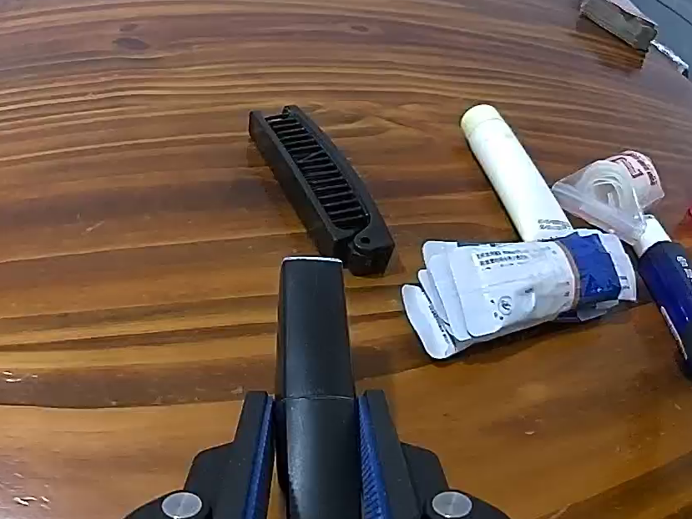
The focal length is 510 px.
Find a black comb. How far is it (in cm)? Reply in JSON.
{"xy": [322, 190], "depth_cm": 20.7}
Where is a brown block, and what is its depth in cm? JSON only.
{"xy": [618, 15], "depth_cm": 51.0}
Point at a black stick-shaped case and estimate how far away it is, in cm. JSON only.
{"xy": [314, 378], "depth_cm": 11.6}
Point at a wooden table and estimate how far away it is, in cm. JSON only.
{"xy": [26, 186], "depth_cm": 20.6}
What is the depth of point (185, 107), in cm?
26.0
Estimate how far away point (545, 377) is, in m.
0.178
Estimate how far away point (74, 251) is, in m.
0.186
